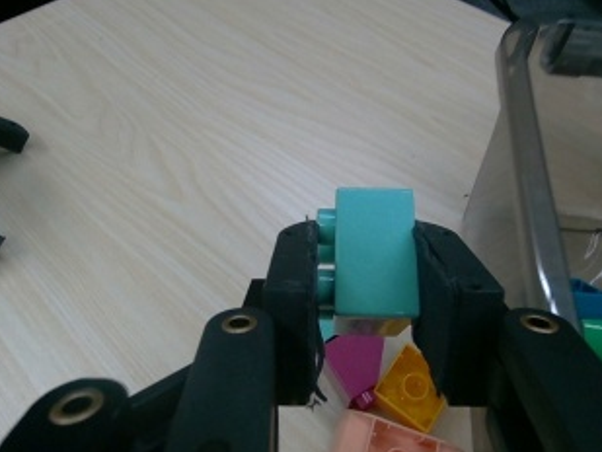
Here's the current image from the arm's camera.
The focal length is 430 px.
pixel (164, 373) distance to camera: 0.24 m
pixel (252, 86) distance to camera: 0.37 m
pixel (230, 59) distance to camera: 0.39 m
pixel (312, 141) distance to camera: 0.33 m
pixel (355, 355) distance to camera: 0.21 m
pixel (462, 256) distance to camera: 0.08 m
